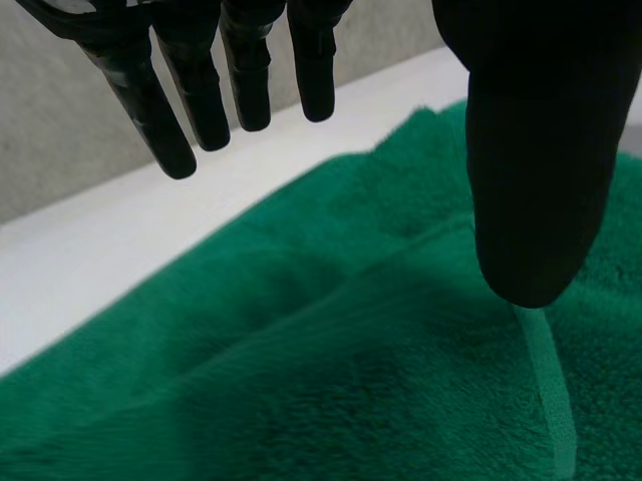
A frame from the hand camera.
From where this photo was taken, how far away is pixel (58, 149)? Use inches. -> 23.3 inches.
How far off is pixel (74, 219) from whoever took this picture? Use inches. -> 20.0 inches.
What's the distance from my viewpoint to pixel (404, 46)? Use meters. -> 0.847 meters.
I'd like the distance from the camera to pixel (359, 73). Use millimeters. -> 813 millimeters.
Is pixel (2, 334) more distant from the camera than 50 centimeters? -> No.
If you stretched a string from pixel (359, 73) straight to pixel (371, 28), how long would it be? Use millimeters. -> 89 millimeters.
